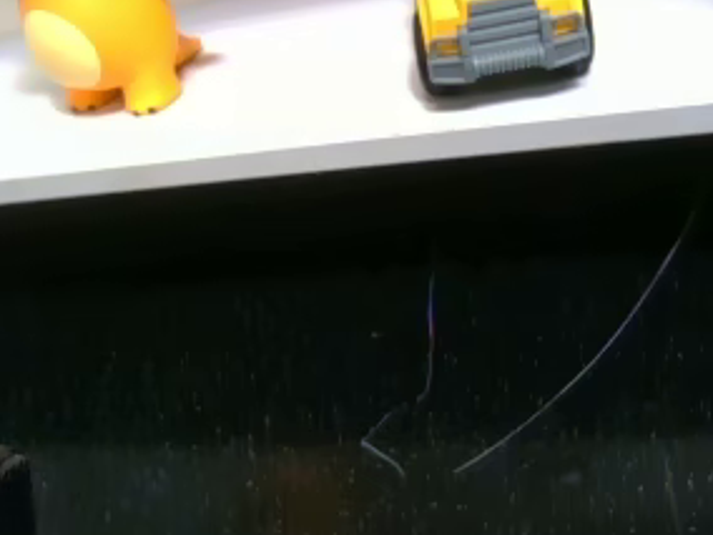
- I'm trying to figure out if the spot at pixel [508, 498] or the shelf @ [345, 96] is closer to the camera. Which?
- Pretty sure it's the spot at pixel [508, 498].
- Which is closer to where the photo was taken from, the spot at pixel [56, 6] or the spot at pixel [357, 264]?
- Should be the spot at pixel [56, 6].
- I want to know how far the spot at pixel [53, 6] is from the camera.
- Depth: 33.4 cm.
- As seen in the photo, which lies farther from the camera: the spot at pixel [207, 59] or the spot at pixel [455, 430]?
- Farther: the spot at pixel [207, 59]
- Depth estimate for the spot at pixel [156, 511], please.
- 29.8 cm.
